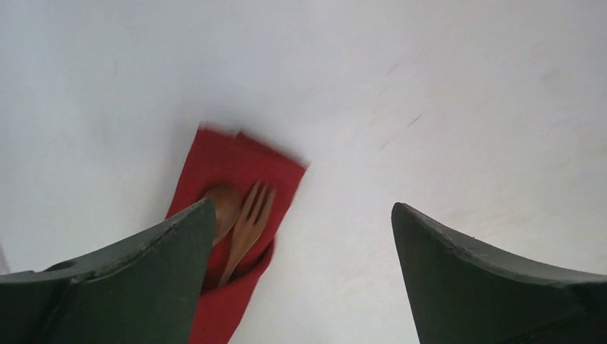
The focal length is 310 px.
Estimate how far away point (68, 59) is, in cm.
25.3
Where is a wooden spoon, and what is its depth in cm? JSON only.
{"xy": [224, 196], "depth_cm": 23.6}
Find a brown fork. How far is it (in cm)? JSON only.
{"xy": [253, 216], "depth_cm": 24.9}
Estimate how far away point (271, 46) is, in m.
0.255
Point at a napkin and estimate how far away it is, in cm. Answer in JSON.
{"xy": [230, 160], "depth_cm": 23.5}
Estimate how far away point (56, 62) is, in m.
0.253
